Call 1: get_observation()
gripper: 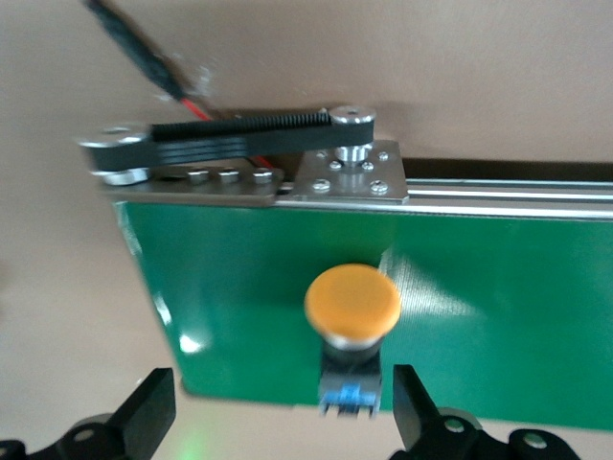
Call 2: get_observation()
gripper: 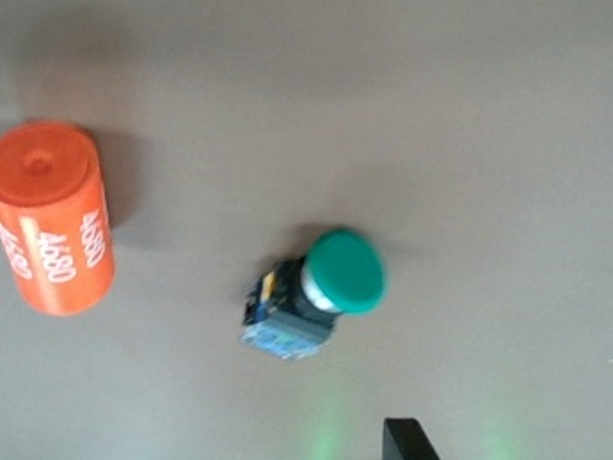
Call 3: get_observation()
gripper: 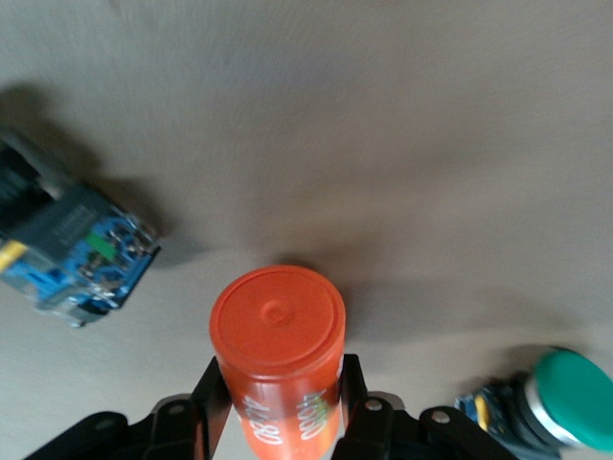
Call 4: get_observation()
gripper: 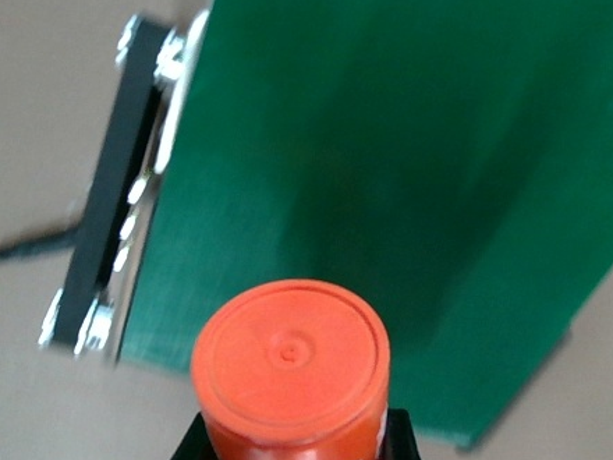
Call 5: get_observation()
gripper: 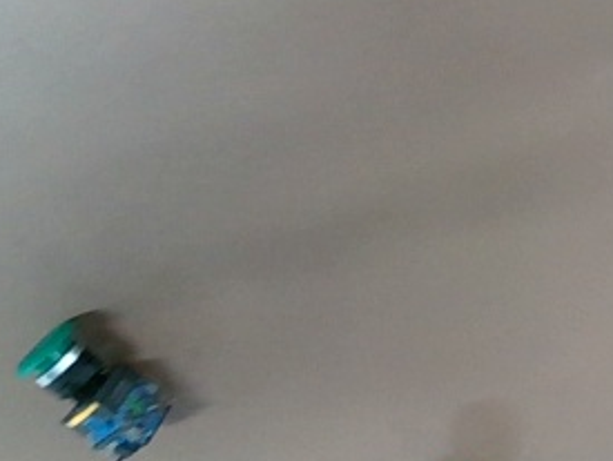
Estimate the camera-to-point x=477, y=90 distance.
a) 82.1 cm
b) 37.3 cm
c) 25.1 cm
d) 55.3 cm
b) 37.3 cm
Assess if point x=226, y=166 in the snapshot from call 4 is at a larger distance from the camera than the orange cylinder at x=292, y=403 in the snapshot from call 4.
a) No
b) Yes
b) Yes
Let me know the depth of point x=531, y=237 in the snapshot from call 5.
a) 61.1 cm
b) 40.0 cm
b) 40.0 cm
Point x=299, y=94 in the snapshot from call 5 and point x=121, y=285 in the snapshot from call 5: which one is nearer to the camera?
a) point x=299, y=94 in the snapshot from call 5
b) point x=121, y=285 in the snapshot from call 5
a) point x=299, y=94 in the snapshot from call 5
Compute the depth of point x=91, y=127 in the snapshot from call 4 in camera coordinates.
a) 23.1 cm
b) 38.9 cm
a) 23.1 cm
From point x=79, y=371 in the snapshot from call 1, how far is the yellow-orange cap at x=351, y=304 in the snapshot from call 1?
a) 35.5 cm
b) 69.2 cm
a) 35.5 cm
